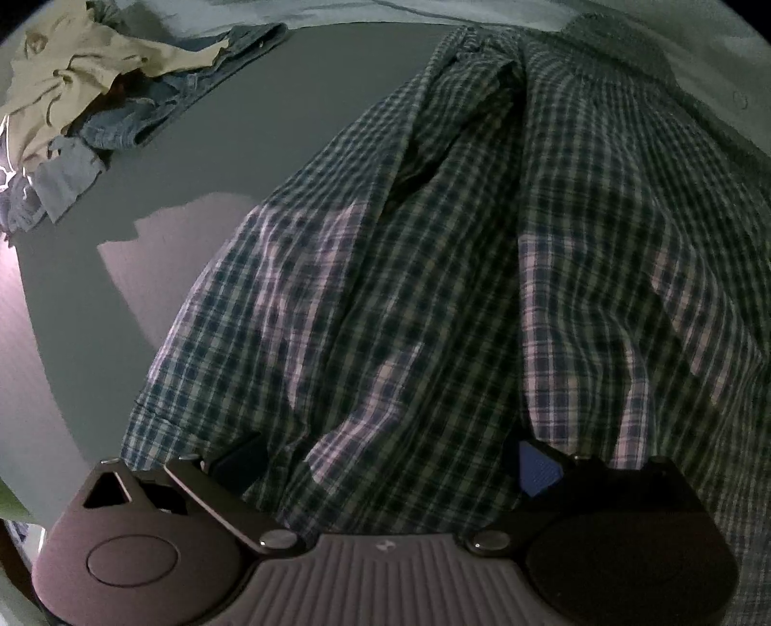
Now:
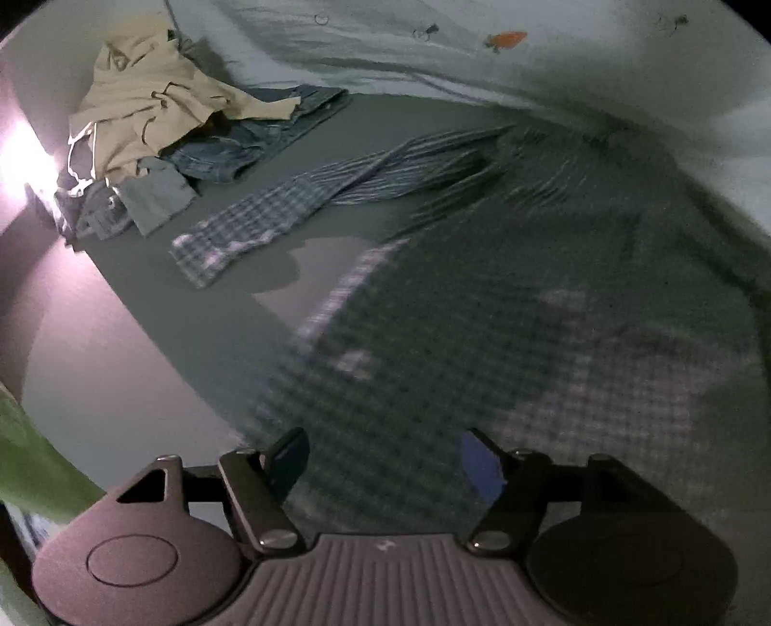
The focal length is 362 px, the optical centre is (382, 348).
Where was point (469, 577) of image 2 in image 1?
on the gripper
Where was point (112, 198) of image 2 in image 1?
[25, 188]
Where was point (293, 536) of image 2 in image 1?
on the gripper
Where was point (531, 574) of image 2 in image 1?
on the gripper
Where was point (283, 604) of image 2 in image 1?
on the gripper
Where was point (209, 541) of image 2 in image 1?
on the gripper
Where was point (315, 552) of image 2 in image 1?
on the gripper
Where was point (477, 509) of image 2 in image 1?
hidden
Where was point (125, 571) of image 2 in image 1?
on the gripper
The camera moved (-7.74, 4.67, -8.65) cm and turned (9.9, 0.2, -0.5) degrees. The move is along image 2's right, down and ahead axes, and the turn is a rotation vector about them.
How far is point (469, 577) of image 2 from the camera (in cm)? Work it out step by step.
In image 1: it moves with the camera, so can't triangulate
Depth by eye ≈ 5.0 cm
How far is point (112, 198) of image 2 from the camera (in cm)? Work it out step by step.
In image 1: (25, 188)
Lens distortion: too large to triangulate
Depth by eye ≈ 36.4 cm
